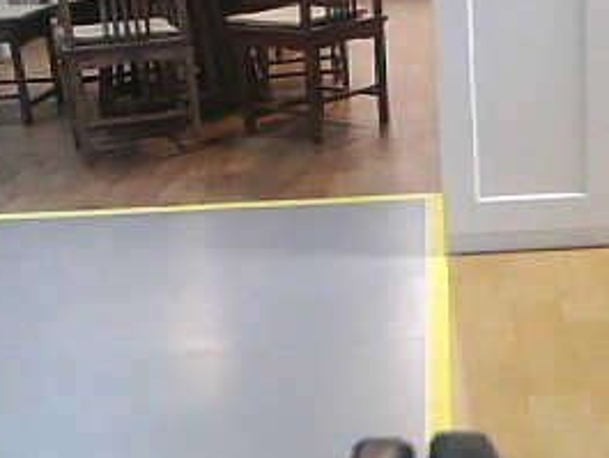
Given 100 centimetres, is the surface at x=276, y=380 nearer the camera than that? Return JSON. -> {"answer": false}
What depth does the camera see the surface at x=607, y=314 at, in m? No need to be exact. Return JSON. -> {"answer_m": 2.28}
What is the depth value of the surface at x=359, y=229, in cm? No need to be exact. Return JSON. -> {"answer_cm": 295}
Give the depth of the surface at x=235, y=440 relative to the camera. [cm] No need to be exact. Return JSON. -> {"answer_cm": 208}
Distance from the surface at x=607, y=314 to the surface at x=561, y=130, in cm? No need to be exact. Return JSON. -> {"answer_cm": 50}
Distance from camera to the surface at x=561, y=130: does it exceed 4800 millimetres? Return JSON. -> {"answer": false}
